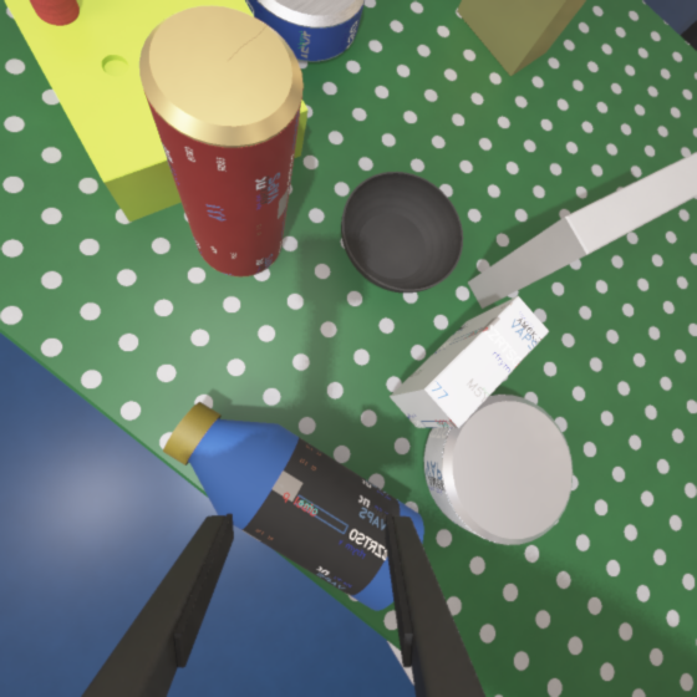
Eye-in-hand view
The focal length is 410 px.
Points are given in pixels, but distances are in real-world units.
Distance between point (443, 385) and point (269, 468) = 9.5 cm
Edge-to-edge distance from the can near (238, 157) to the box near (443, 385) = 11.2 cm
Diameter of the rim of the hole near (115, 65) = 1.3 cm
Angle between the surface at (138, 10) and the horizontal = 0 degrees
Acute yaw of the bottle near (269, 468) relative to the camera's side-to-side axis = 32 degrees
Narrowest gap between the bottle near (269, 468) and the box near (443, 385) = 4.5 cm
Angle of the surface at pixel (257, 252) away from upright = 0 degrees
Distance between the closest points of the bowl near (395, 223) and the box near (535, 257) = 2.0 cm
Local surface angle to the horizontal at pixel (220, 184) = 90 degrees
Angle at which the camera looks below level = 74 degrees
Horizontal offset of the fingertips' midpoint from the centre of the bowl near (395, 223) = 16.6 cm
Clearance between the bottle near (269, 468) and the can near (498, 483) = 1.9 cm
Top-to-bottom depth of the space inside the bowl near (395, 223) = 2.4 cm
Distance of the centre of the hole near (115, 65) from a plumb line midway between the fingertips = 24.1 cm
